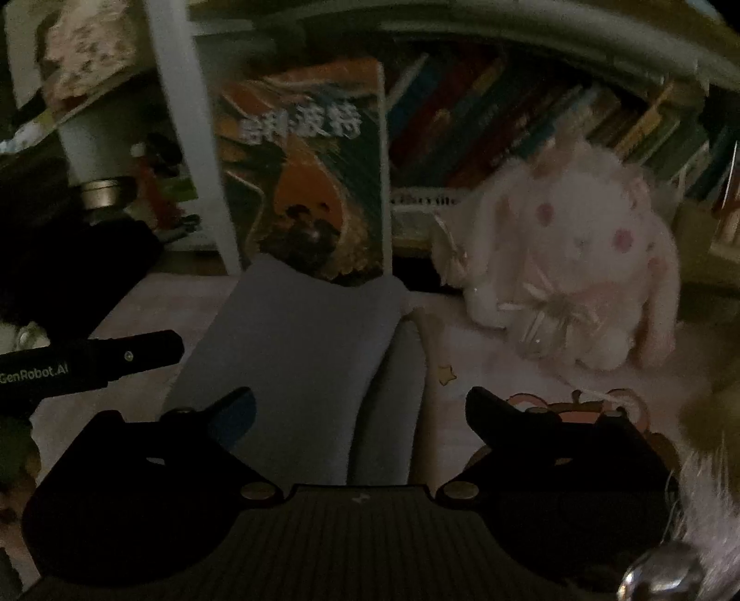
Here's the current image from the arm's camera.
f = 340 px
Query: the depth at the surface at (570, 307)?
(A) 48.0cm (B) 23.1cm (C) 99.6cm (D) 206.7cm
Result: B
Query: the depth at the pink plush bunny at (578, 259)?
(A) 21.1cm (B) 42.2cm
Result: A
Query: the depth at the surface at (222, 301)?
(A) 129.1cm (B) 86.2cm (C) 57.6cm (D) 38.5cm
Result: D
